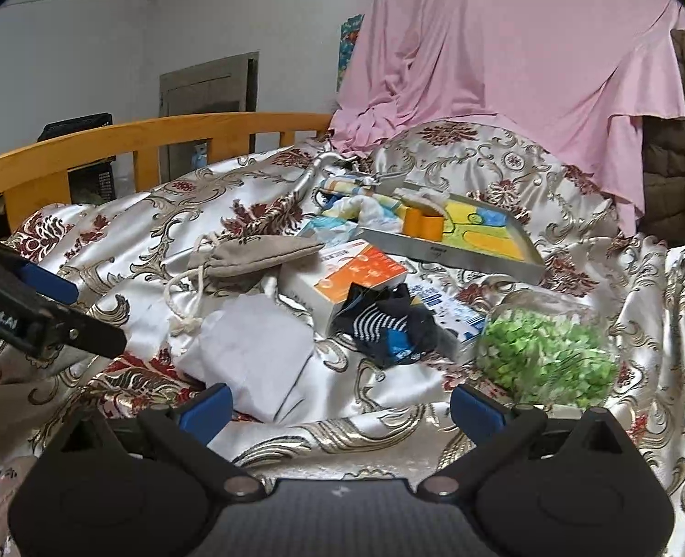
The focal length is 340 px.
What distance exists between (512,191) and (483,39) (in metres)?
0.72

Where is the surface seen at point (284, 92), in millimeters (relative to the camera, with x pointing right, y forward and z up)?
(-282, 1490, 923)

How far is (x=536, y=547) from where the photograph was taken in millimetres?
32

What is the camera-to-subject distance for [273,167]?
609mm

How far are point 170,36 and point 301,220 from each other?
7.415 ft

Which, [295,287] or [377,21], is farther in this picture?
[377,21]

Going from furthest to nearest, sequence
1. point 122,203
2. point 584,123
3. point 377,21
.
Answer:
point 377,21, point 584,123, point 122,203

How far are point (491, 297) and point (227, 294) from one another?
0.32 metres

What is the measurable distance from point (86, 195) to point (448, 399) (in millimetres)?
2371

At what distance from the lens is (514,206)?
674 mm

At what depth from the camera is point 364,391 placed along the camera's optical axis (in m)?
0.27

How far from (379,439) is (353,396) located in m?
0.07

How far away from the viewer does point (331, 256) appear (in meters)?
0.38

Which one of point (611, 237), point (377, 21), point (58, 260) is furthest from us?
point (377, 21)

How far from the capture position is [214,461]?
60mm

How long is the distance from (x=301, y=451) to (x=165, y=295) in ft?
0.66

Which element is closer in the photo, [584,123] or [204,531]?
[204,531]

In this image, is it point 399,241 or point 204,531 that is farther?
point 399,241

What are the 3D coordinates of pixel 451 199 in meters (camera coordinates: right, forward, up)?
(0.234, 0.699, 0.173)

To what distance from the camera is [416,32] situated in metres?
1.06

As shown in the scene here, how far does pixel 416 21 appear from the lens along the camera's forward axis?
103.7 centimetres

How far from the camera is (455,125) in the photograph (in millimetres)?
861

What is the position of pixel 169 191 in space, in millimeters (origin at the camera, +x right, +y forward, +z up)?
(-261, 459, 135)
